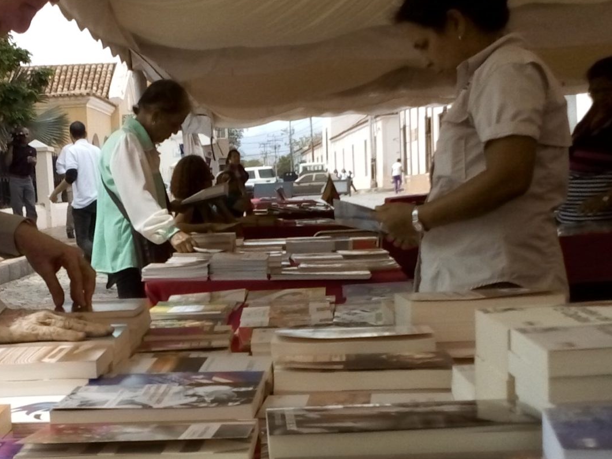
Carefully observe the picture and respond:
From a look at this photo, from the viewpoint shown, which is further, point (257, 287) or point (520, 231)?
point (257, 287)

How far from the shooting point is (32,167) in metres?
20.4

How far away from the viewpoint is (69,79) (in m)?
40.6

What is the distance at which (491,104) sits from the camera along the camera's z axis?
2376mm

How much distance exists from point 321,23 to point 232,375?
522 centimetres

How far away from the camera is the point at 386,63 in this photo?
898 centimetres

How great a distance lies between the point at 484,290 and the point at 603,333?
110cm

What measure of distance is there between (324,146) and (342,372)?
2468 inches

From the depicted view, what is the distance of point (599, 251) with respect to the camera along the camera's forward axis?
4.26m

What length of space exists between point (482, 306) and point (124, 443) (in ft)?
2.56

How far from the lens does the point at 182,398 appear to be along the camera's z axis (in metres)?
1.38

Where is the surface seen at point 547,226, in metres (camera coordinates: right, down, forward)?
(0.55, 0.00, 2.54)

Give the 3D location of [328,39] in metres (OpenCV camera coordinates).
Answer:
(0.12, -1.20, 6.96)

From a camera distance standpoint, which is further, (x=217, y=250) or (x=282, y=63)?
(x=282, y=63)

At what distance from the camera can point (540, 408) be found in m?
1.11

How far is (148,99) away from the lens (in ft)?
15.0

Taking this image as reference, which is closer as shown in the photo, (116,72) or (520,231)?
(520,231)

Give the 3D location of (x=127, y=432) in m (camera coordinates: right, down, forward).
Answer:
(-0.21, 0.24, 1.21)

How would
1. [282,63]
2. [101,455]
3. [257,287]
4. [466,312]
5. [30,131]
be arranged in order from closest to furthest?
1. [101,455]
2. [466,312]
3. [257,287]
4. [282,63]
5. [30,131]

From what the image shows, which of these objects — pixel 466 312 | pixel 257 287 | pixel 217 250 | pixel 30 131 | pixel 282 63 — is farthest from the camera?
pixel 30 131

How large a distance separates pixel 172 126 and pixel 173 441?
12.2 ft

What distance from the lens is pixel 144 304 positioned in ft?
7.03

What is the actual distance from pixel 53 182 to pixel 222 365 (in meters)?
23.3
